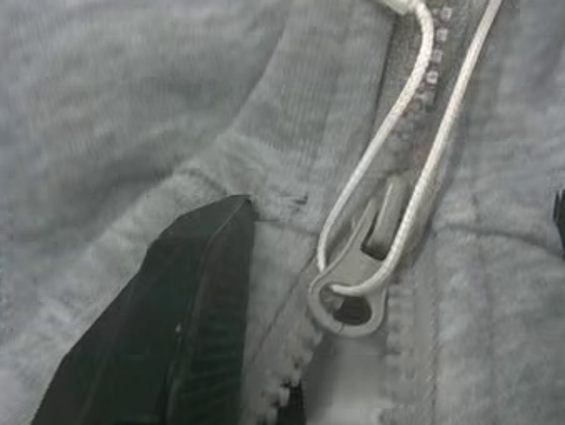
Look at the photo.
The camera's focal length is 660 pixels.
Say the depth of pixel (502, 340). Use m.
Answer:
0.090 m.
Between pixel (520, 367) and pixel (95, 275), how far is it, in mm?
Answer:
64 mm.
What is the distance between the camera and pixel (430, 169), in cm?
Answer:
9.8 cm.
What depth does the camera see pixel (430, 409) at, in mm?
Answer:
89 mm.
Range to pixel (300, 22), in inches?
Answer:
4.3 in.
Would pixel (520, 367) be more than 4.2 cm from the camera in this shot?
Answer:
Yes.
